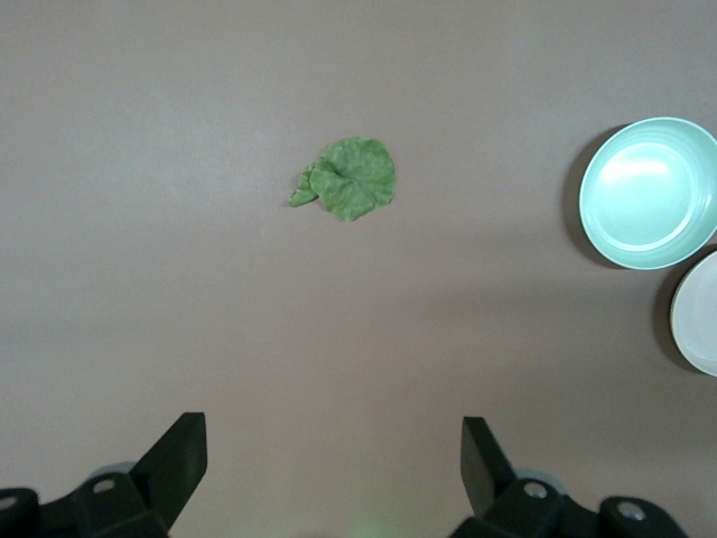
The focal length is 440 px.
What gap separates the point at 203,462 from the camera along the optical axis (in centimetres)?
14.8

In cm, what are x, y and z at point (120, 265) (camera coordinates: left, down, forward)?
(34.1, -1.2, 60.9)

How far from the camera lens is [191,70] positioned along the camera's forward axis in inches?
22.09

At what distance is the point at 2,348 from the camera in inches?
24.88

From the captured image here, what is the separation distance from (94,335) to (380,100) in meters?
0.526

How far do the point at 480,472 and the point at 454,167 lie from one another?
0.511 meters

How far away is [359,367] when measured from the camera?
638 millimetres

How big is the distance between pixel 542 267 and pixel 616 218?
11.7 cm

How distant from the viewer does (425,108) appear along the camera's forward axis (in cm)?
57.1

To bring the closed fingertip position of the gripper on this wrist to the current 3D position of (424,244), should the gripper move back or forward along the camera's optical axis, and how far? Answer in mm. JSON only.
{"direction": "forward", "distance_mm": 441}

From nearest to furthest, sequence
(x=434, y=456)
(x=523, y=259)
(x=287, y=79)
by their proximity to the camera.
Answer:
(x=287, y=79), (x=523, y=259), (x=434, y=456)

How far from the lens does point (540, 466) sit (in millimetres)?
669

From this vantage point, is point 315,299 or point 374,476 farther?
point 374,476

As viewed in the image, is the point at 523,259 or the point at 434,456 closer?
the point at 523,259

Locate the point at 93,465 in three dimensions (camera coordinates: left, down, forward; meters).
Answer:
(0.417, 0.298, 0.668)

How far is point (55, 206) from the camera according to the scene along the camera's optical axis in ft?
1.947

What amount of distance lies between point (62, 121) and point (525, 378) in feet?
2.422

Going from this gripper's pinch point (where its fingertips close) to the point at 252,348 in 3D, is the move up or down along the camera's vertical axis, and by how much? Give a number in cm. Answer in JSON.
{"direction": "down", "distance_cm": 4.6}

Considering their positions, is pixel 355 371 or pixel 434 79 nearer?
pixel 434 79

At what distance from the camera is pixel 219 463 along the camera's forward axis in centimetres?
66.8

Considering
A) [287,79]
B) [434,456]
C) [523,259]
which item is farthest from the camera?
[434,456]

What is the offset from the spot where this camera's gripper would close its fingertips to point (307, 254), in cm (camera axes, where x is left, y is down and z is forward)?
(6.6, -8.9, 44.3)

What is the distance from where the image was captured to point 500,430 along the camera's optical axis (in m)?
0.657

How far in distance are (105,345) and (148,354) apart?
0.063m

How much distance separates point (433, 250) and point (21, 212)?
0.572 metres

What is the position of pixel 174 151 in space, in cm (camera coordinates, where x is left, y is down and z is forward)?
(25.2, -16.4, 58.1)

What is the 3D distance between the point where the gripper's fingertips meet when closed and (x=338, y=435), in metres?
0.528
